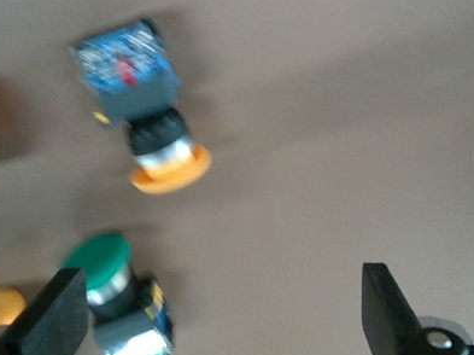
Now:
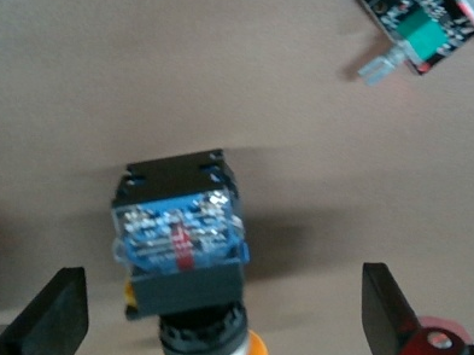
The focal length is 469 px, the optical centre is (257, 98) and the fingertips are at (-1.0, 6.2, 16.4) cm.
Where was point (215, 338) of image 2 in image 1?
[161, 133]
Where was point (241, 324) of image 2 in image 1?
[181, 126]
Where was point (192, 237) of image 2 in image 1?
[132, 63]
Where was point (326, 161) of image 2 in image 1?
[224, 11]
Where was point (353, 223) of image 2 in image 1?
[258, 58]
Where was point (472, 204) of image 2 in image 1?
[344, 31]
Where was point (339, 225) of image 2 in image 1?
[248, 60]
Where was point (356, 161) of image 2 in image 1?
[247, 9]
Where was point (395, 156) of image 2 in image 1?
[275, 2]
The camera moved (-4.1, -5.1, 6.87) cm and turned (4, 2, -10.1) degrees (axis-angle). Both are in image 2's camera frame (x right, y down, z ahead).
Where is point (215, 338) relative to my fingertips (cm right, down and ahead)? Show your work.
In image 1: (161, 133)
Lens distortion: small
With the camera's turn undone = (161, 133) rotated by (-4, -2, 10.1) degrees = (136, 147)
Shift in y = 147 - 338 = -191 px
Pixels from centre = 147 - 98 = 49 px
Depth = (focal length · move down - pixels from centre · move ahead) / shift = (469 · (-5.1) - 49 · 6.87) / (-191) = (-2391.9 - 336.63) / (-191) = -2728.53 / (-191) = 14.3 cm
Right of the camera = (x - centre x) · depth / focal length = (215 - 257) · 14.3 / 469 = -1.3 cm
Down from the camera = (y - centre y) · depth / focal length = (338 - 98) · 14.3 / 469 = 7.3 cm
From the fingertips = (right, down, depth) - fingertips = (-1.3, 7.3, 14.3) - (-1.0, 6.2, 16.4) = (-0.3, 1.1, -2.1) cm
Between the fingers? yes
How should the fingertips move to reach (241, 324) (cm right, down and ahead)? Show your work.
In image 1: (181, 126)
Lens distortion: small
With the camera's turn undone = (181, 126) rotated by (-4, -2, 10.1) degrees = (157, 144)
Shift in y = 144 - 324 = -180 px
Pixels from centre = 144 - 98 = 46 px
Depth = (focal length · move down - pixels from centre · move ahead) / shift = (469 · (-5.1) - 46 · 6.87) / (-180) = (-2391.9 - 316.02) / (-180) = -2707.92 / (-180) = 15.0 cm
Right of the camera = (x - centre x) · depth / focal length = (241 - 257) · 15.0 / 469 = -0.5 cm
Down from the camera = (y - centre y) · depth / focal length = (324 - 98) · 15.0 / 469 = 7.2 cm
From the fingertips = (right, down, depth) - fingertips = (-0.5, 7.2, 15.0) - (-1.0, 6.2, 16.4) = (0.5, 1.0, -1.4) cm
Between the fingers? yes
